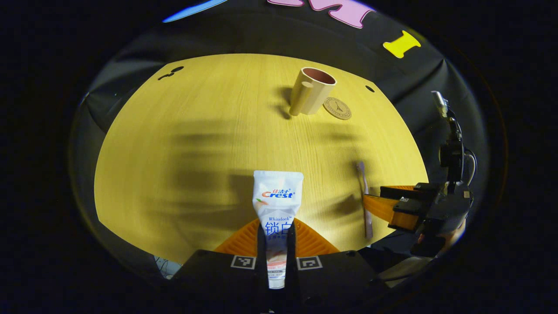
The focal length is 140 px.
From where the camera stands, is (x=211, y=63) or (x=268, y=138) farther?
(x=211, y=63)

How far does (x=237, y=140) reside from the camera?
23.0 centimetres

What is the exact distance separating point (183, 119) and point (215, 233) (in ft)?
0.811

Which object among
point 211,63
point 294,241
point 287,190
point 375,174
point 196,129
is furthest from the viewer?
point 211,63

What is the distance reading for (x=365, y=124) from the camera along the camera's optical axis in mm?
331

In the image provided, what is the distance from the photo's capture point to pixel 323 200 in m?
0.218

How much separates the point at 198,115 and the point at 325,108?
295mm

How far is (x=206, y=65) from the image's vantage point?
0.319 m

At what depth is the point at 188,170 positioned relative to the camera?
193mm

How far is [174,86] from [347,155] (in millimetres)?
496

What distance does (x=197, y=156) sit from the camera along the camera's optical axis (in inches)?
8.05

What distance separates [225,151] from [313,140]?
164mm

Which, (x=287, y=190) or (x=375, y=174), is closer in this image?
(x=287, y=190)

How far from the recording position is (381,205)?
16.8cm

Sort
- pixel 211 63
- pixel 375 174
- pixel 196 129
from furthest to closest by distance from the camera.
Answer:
pixel 211 63
pixel 375 174
pixel 196 129

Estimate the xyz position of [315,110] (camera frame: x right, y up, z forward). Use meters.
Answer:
(0.084, 0.124, 0.283)

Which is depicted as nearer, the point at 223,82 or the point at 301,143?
the point at 301,143

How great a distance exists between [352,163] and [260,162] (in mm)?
186

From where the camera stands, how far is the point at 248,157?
0.222 metres

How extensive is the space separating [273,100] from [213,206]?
0.268 metres

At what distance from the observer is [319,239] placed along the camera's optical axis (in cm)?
9.2

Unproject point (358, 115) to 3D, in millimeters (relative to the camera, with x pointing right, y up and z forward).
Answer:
(236, 149, 342)

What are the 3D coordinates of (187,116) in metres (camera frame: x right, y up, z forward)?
(-0.186, 0.102, 0.230)
